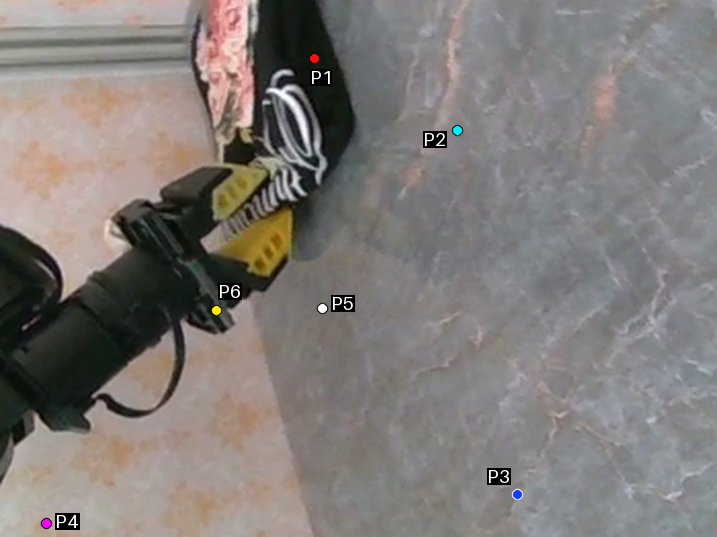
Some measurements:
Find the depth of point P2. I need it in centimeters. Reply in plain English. Looks like 40.7 cm.
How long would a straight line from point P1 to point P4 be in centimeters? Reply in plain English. Roughly 48.6 cm in a straight line.
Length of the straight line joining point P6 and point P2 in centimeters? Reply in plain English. 20.5 cm
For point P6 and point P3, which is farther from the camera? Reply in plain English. Point P6.
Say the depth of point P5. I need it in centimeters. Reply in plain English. Around 62.6 cm.
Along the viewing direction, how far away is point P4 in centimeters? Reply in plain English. Roughly 73.4 cm from the viewpoint.
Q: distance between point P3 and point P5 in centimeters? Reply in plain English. Close to 25.4 cm.
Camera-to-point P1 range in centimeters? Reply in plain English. I'd estimate 51.6 cm.
